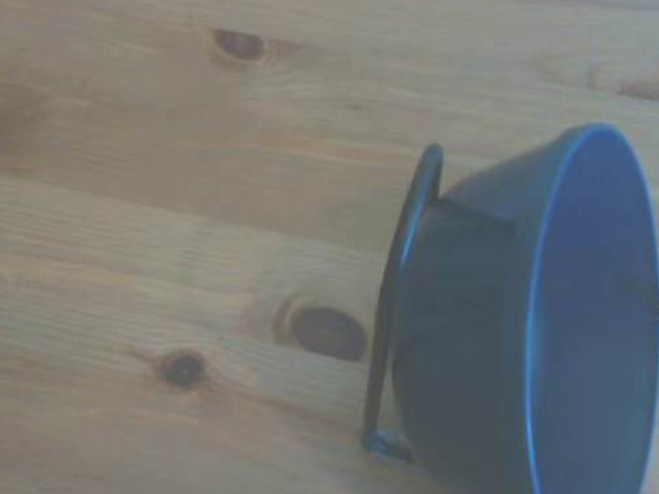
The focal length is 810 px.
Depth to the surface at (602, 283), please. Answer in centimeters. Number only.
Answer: 30
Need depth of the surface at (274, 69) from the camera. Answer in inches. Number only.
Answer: 15
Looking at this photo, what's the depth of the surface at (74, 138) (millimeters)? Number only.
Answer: 360
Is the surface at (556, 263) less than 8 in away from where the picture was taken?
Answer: No
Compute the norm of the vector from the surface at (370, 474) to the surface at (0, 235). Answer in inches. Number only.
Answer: 7
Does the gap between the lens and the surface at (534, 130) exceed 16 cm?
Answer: Yes
